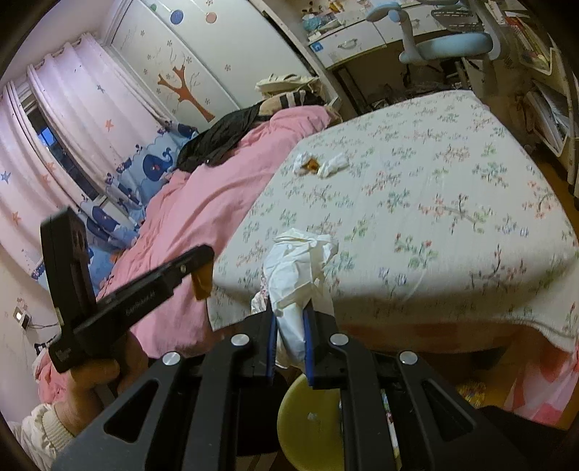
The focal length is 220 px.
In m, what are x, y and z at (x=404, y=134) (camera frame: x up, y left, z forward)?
(0.195, -0.208, 0.327)

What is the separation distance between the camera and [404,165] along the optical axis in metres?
0.271

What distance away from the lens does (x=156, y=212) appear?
118.2 cm

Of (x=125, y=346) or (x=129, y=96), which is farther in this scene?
(x=129, y=96)

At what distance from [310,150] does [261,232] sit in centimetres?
28.6

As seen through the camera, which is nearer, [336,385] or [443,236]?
[336,385]

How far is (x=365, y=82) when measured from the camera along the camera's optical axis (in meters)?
1.368

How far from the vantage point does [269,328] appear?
87mm

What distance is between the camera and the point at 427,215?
192 millimetres

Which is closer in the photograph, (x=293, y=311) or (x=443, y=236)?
(x=293, y=311)

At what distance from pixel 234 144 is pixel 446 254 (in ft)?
2.847

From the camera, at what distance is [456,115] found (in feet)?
0.887

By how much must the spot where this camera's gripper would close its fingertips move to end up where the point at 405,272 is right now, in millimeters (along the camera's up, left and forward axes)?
(12, -98, 41)

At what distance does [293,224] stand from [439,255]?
0.708ft

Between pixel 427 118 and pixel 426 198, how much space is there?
0.251 m

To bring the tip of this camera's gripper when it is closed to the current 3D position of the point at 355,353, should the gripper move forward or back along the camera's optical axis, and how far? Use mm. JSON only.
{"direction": "back", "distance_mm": 61}

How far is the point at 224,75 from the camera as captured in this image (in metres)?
1.196

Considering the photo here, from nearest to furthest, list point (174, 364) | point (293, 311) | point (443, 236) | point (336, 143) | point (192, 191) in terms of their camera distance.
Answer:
1. point (174, 364)
2. point (293, 311)
3. point (443, 236)
4. point (336, 143)
5. point (192, 191)

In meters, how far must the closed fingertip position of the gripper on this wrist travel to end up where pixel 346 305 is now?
0.107

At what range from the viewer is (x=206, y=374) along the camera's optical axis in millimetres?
58

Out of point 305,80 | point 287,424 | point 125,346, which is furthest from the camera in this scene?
point 305,80

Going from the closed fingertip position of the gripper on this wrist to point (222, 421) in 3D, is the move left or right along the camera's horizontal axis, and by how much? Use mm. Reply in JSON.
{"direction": "left", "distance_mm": 18}

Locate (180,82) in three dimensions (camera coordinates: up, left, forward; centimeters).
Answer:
(128.6, 87.4, 127.6)

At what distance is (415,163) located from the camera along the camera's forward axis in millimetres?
259

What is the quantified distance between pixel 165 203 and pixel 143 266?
0.641 meters

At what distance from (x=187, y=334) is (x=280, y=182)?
0.360m

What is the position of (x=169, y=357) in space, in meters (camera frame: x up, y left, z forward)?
(-0.039, 0.041, 0.061)
